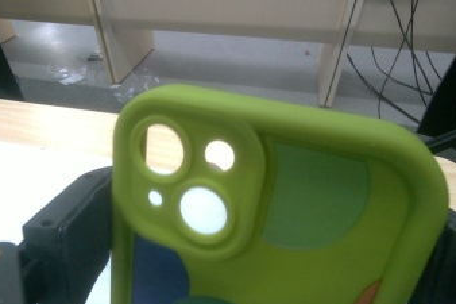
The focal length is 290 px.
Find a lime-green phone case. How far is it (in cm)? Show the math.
Position in the image: (317, 210)
Opposite edges: (114, 204), (447, 204)
Size in pixels = 447 - 114 = 333 px
Real size ~ 7.7 cm
Depth = focal length * real size / size in pixels = 290 * 7.7 / 333 = 6.7 cm
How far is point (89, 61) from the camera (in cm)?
190.2
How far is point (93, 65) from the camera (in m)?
1.858
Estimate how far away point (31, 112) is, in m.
0.371
